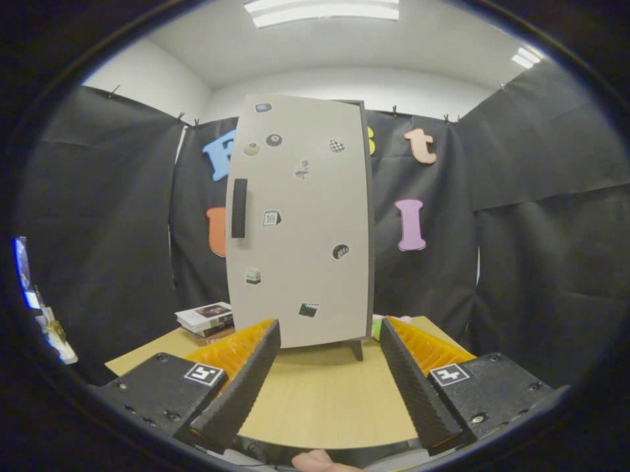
### From the camera, how far is the surface at [452, 163]? Tell me briefly.
Roughly 99.6 centimeters from the viewpoint.

### What's the camera's distance to the surface at [230, 156]? Tell me briefly.
109.8 centimeters or so.

### What's the front-to-back distance from the surface at [257, 160] to the surface at [216, 191], relative to the camera? Tell me briefly.
About 66.9 centimeters further away.

### Depth of the surface at [421, 288] from the viewer? Tell me briefly.
Roughly 100.3 centimeters.

### Guess how far the surface at [495, 234] is from the lens. Tell me briefly.
The depth is 79.6 centimeters.

### Now find how far the surface at [421, 288] is from the surface at [257, 160]. Tell me briefly.
About 104.2 centimeters.

### What's the z-distance of the surface at [481, 174] from the camera? Tell me briefly.
Its depth is about 85.7 centimeters.

